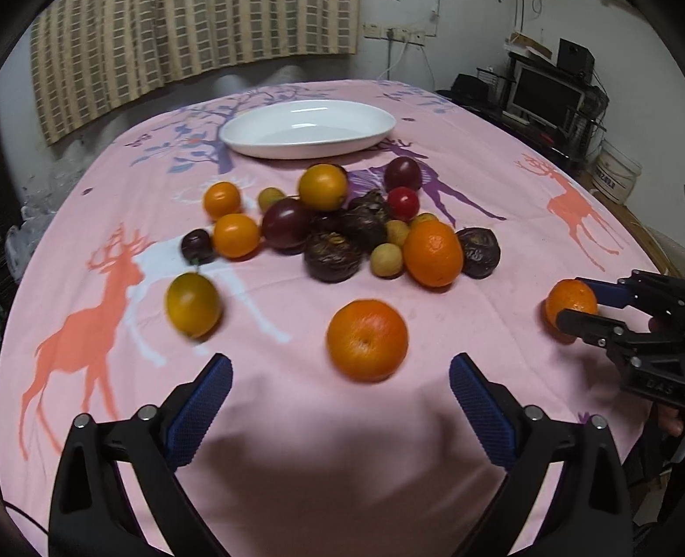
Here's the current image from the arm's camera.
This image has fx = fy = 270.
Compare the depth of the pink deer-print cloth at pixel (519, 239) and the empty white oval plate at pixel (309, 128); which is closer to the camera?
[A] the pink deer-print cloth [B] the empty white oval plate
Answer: A
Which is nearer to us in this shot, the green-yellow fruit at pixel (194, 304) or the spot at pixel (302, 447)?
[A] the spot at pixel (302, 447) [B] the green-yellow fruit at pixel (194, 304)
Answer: A
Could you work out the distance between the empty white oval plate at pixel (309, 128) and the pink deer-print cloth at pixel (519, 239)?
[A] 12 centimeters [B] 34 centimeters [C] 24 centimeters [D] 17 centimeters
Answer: B
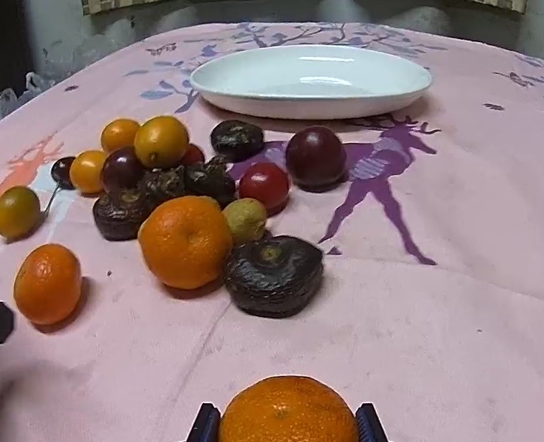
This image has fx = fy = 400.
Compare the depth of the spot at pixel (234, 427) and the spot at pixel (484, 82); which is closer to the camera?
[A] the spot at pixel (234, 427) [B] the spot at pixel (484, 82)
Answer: A
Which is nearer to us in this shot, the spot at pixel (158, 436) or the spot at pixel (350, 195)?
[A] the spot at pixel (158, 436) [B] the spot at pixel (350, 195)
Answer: A
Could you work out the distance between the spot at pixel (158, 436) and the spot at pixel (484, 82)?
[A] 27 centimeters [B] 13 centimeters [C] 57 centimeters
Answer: C
